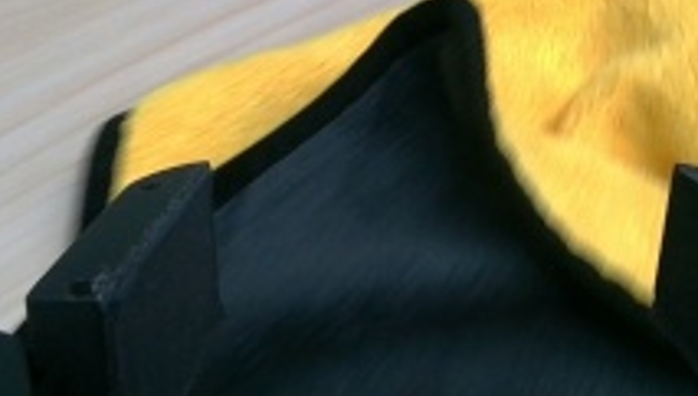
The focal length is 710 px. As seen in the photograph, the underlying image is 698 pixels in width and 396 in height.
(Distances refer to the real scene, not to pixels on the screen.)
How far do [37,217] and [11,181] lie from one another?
1.5 centimetres

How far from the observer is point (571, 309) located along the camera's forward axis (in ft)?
0.596

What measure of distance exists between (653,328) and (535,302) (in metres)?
0.029

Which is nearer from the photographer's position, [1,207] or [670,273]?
[670,273]

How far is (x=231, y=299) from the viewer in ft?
0.579

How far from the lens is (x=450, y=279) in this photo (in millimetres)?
183

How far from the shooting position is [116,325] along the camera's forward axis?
0.222ft

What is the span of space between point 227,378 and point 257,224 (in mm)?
41

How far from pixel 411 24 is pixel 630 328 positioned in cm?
11.0

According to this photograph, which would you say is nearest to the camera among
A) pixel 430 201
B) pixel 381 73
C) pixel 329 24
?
pixel 430 201

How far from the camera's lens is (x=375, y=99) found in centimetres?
21.4

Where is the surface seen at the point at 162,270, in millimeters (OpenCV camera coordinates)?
(-20, 8, 79)

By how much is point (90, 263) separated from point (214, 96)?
0.480 ft

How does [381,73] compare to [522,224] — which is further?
[381,73]

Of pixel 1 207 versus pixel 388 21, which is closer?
pixel 1 207

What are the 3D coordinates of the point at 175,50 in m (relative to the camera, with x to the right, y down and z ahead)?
(-0.056, -0.048, 0.232)

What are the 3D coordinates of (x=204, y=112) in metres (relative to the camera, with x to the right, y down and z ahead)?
(-0.042, -0.025, 0.210)

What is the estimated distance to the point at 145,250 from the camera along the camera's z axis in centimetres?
7.6

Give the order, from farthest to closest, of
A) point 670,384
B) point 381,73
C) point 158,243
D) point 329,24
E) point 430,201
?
point 329,24 > point 381,73 > point 430,201 > point 670,384 > point 158,243

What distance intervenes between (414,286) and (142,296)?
115 millimetres

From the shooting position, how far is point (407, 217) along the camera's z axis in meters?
0.193

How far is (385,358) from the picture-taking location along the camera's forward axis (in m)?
0.172

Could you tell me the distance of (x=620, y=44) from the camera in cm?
20.6
